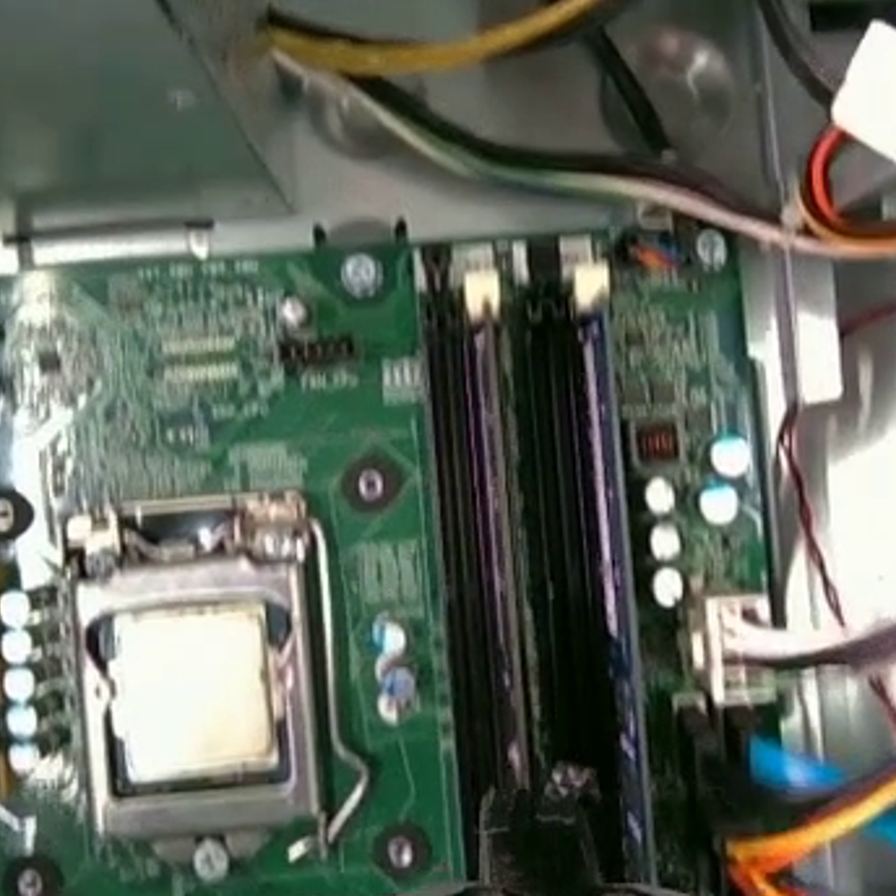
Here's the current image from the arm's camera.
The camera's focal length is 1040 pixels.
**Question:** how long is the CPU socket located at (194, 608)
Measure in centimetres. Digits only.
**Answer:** 6.7

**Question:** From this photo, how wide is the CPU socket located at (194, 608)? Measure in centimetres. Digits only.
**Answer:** 4.5

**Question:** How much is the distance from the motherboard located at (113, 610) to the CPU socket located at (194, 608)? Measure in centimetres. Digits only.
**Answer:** 1.6

